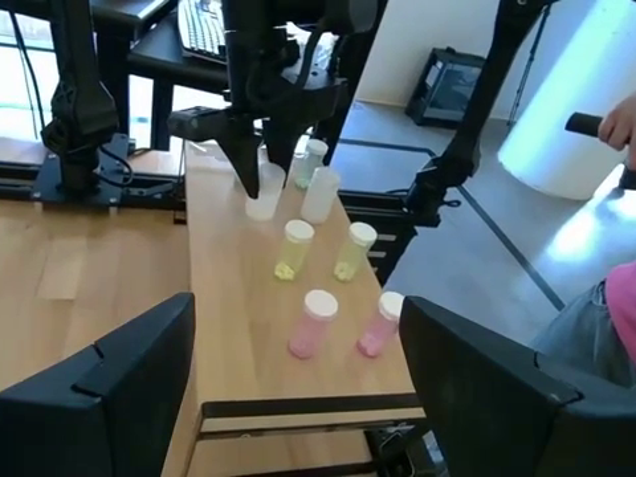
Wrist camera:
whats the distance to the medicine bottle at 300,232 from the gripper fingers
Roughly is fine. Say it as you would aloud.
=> Eleven inches
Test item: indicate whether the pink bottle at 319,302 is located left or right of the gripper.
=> Right
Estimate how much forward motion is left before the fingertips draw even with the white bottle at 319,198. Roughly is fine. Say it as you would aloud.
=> Fifteen inches
